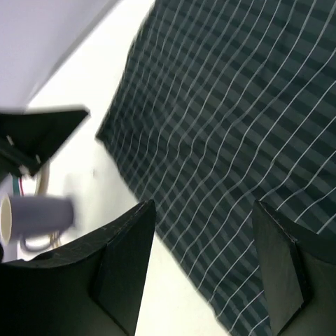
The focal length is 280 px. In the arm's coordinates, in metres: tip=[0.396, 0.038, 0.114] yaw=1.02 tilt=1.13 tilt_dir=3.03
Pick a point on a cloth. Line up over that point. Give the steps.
Cloth: pixel (282, 112)
Going straight down, the gripper lands at: (287, 201)
Gap right in the image ≈ -0.001 m
Gap up in the image ≈ 0.074 m
Image right, in the arm's axes = (cos(yaw), sin(yaw)) = (cos(1.02), sin(1.02)) = (0.523, 0.852)
Image up, in the arm's axes = (-sin(yaw), cos(yaw)) = (-0.852, 0.523)
Move = gap right × image right + gap up × image up = -0.001 × (0.523, 0.852) + 0.074 × (-0.852, 0.523) = (-0.064, 0.038) m
Goal = tip + move = (0.396, 0.038) + (-0.064, 0.038) = (0.332, 0.076) m
Length of the move = √((-0.064)² + 0.038²) = 0.074 m
Lined up before moving (within 0.02 m)? 0.074 ≥ 0.02, so no
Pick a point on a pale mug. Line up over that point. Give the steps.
Pale mug: pixel (36, 216)
Going straight down, the gripper lands at: (287, 201)
Gap right in the image ≈ -0.422 m
Gap up in the image ≈ -0.030 m
Image right, in the arm's axes = (cos(yaw), sin(yaw)) = (cos(1.02), sin(1.02)) = (0.523, 0.852)
Image up, in the arm's axes = (-sin(yaw), cos(yaw)) = (-0.852, 0.523)
Move = gap right × image right + gap up × image up = -0.422 × (0.523, 0.852) + (-0.030) × (-0.852, 0.523) = (-0.195, -0.375) m
Goal = tip + move = (0.396, 0.038) + (-0.195, -0.375) = (0.201, -0.337) m
Length of the move = √((-0.195)² + (-0.375)²) = 0.423 m
Lined up before moving (within 0.02 m)? 0.423 ≥ 0.02, so no
